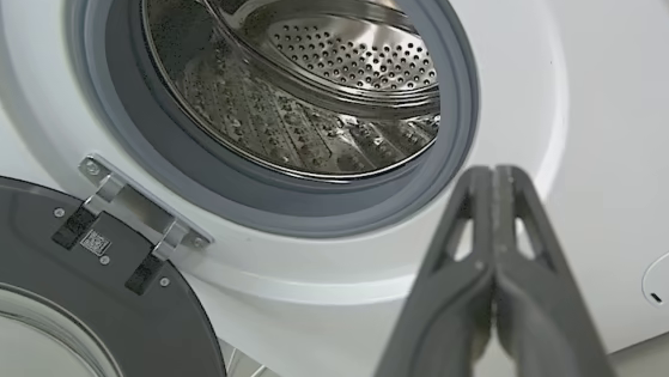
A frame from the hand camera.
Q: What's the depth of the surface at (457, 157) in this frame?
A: 517 mm
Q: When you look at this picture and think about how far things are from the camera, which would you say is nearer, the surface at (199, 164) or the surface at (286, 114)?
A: the surface at (199, 164)
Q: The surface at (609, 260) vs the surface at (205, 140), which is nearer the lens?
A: the surface at (609, 260)
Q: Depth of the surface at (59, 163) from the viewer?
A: 641 mm
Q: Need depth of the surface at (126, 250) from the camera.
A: 627 mm
